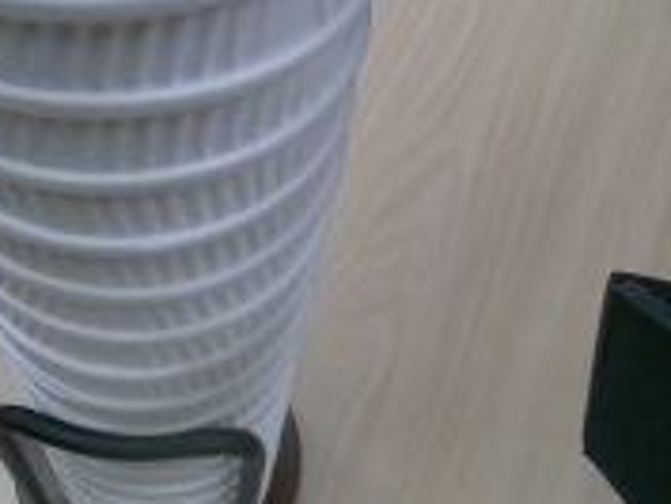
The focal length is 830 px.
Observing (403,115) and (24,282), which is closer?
(24,282)

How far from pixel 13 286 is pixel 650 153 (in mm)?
381

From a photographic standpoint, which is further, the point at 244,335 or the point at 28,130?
the point at 244,335

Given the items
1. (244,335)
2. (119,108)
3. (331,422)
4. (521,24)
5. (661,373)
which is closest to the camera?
(661,373)

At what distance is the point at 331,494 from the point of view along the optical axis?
318mm

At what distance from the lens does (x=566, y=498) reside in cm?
33.4

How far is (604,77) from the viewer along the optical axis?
0.48 m

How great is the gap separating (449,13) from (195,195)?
402 mm

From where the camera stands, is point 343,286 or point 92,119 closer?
point 92,119

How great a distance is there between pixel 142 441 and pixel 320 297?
0.19 metres

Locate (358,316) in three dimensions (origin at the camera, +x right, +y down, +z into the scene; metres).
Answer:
(0.008, 0.028, 0.365)

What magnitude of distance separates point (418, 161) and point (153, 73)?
32.8 cm

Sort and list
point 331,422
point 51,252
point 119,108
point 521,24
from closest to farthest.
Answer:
point 119,108, point 51,252, point 331,422, point 521,24

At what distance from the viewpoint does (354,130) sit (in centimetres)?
42.8

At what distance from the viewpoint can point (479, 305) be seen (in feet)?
1.24

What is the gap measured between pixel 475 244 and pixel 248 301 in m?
0.26

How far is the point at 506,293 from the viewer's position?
0.39 metres

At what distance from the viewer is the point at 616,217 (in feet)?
1.38

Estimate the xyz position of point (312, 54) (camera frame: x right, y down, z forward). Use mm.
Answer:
(-3, -26, 110)

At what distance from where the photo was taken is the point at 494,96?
0.46 m

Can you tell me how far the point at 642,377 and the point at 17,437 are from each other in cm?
16.2

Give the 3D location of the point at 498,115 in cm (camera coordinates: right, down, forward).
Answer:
(8.2, -7.1, 44.9)

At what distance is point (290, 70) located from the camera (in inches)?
4.30
